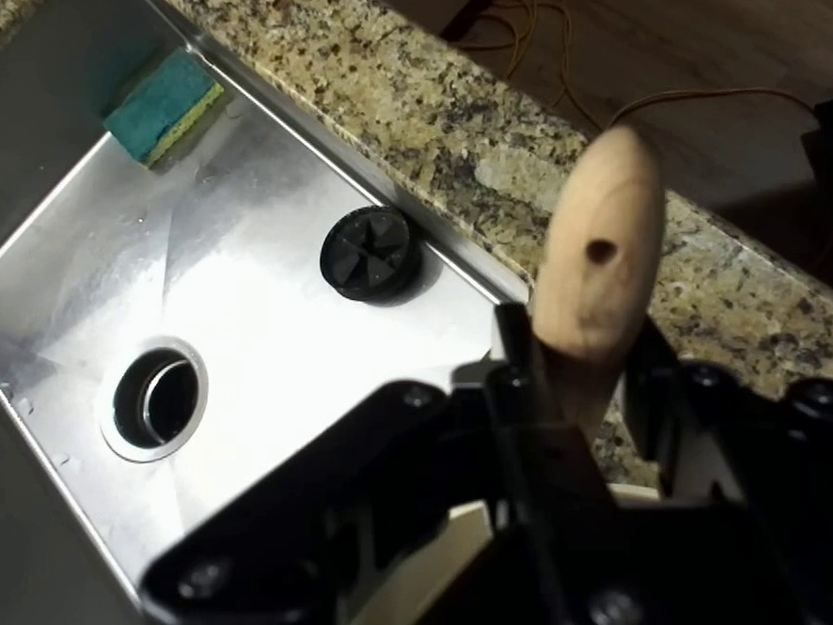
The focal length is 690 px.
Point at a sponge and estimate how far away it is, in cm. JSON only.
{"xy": [165, 102], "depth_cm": 68.4}
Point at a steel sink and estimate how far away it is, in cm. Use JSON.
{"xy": [249, 362], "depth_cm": 60.7}
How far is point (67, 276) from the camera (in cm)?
68.4
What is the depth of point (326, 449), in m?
0.109
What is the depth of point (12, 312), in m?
0.686
